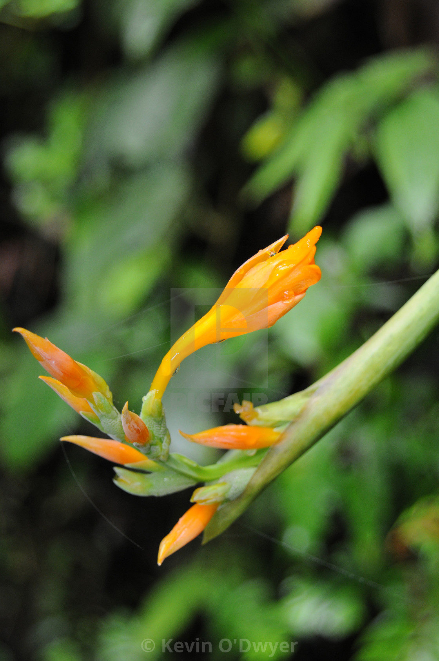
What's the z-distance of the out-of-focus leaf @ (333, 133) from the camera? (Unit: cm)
29.3 cm

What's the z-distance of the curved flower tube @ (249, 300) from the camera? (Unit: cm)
12.8 cm

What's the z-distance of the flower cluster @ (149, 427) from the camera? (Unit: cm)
12.8 cm

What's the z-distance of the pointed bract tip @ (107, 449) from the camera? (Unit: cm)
12.8 cm

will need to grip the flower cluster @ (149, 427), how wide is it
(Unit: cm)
5.4 cm

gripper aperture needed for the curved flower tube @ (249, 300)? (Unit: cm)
1.2 cm

